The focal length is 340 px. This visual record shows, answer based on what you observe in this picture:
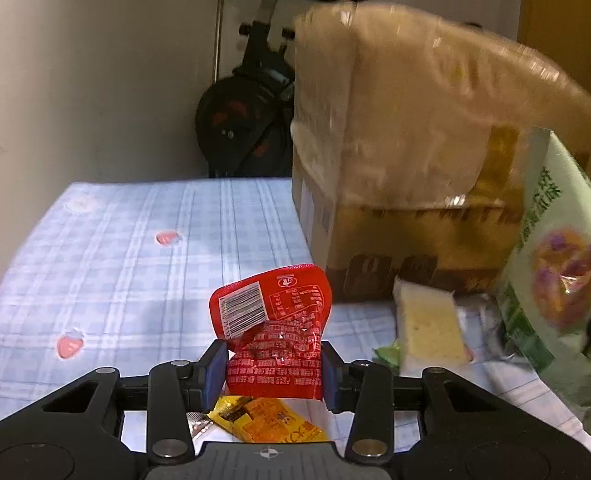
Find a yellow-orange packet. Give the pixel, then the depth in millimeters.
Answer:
[272,418], 184 millimeters

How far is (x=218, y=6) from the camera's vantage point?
1.269m

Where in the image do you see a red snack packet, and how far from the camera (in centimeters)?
(277, 323), 14.0 centimeters

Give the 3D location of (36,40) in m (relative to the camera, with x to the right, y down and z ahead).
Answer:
(-0.722, -0.602, 0.636)

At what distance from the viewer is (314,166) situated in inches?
11.17

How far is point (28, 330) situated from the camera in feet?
0.729

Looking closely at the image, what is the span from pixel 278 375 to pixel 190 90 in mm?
1451

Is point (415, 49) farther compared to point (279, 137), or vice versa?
point (279, 137)

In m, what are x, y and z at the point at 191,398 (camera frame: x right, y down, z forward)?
(-0.031, 0.047, 0.090)

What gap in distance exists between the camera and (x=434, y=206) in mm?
237

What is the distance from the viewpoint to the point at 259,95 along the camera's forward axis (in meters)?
1.146

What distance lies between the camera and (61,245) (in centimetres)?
32.2

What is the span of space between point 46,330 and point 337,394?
0.855ft

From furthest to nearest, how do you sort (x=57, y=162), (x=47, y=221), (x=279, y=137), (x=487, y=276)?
(x=279, y=137)
(x=57, y=162)
(x=47, y=221)
(x=487, y=276)

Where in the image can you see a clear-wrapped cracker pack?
[432,319]

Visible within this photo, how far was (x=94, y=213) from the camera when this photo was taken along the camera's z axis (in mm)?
380

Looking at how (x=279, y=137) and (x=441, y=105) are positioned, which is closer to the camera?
(x=441, y=105)

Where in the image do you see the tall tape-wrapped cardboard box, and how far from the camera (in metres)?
(413, 152), 0.211 metres

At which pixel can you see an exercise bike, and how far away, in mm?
(244, 110), 1195 mm

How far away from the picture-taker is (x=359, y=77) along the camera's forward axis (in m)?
0.185

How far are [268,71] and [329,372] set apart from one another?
3.884 feet

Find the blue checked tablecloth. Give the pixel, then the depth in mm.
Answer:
[118,256], 315 mm

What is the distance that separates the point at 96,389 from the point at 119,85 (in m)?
1.221
